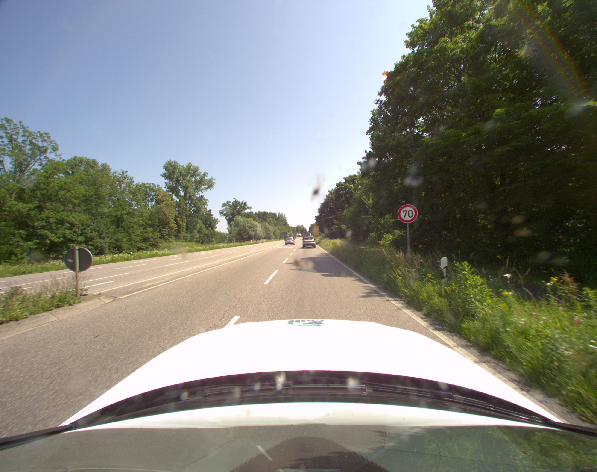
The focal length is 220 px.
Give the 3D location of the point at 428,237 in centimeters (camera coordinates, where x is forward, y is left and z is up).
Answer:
(1838, -1038, -27)

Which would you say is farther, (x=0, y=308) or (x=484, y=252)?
(x=484, y=252)

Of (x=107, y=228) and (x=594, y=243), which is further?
(x=107, y=228)

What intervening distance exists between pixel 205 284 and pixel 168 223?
5506 cm

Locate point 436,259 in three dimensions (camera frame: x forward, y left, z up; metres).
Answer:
(15.02, -8.97, -1.67)

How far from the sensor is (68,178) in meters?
28.0

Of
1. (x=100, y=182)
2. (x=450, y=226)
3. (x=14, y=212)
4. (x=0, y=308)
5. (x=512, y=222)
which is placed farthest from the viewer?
(x=100, y=182)

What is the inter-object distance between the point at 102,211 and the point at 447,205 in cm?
4297

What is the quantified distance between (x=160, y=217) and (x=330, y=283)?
165ft

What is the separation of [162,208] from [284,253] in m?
43.9

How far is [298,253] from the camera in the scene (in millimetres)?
21573

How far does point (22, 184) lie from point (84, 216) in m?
8.73

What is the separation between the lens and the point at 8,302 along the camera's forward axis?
4.27 meters

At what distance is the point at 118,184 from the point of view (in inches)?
1557

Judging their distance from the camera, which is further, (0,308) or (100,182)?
(100,182)

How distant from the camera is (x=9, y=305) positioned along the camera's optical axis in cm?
420

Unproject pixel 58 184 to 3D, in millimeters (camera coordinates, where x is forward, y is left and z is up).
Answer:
(26414, 28860, 5840)

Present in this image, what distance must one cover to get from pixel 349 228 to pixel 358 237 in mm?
6363

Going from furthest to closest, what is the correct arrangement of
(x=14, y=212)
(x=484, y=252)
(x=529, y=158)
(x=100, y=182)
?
(x=100, y=182) → (x=14, y=212) → (x=484, y=252) → (x=529, y=158)

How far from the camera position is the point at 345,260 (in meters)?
13.2

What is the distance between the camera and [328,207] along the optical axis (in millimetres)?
78945

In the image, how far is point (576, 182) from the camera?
6154 mm

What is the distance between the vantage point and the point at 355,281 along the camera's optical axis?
7.61 meters
